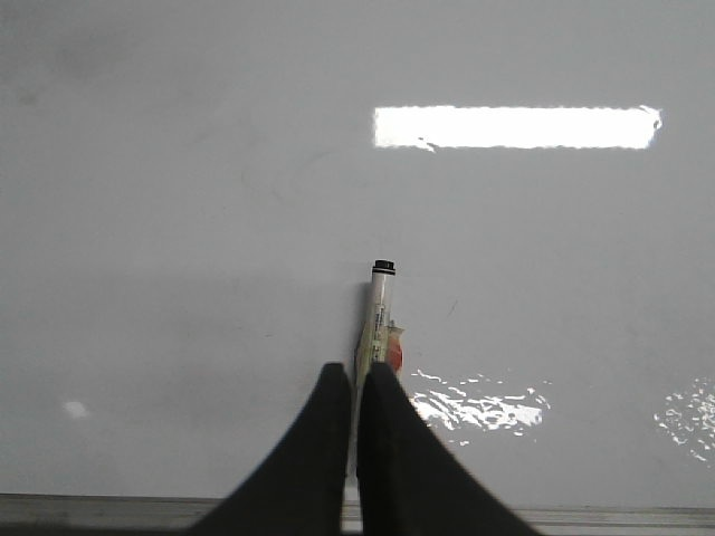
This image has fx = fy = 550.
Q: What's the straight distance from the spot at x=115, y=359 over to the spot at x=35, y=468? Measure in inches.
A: 3.2
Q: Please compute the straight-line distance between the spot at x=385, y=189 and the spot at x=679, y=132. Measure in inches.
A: 9.0
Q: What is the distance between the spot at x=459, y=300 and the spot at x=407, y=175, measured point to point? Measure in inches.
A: 3.9
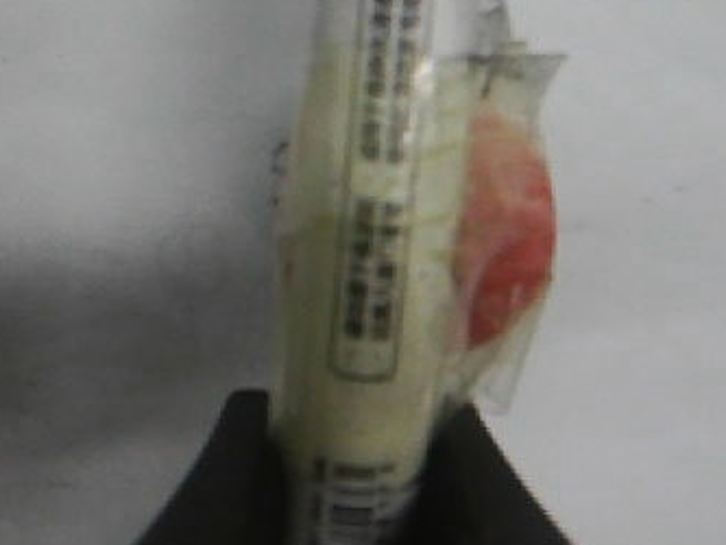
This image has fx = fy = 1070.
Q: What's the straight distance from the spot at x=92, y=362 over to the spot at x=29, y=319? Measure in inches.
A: 0.4
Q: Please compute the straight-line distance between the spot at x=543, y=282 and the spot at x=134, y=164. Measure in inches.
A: 2.3
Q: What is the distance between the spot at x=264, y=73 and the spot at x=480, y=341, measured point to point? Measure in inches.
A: 1.9
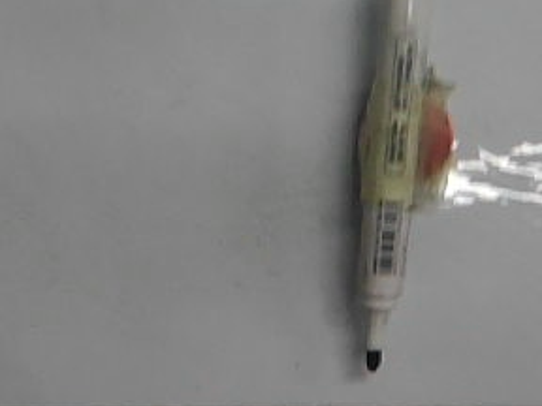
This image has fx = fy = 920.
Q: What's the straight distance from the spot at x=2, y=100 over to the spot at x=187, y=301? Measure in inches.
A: 3.6
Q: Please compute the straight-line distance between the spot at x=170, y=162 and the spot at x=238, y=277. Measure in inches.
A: 1.8
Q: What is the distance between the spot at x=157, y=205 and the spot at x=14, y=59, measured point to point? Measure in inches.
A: 2.7
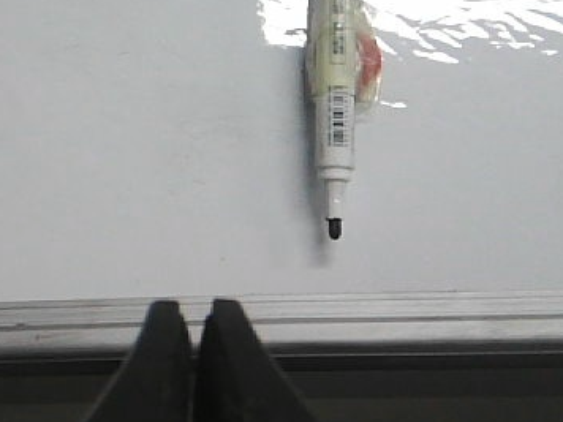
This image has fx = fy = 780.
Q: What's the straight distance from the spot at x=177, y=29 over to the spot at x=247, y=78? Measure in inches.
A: 1.4
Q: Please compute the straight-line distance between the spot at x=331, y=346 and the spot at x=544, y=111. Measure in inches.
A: 5.0
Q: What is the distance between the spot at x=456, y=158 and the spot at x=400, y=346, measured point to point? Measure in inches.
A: 3.0
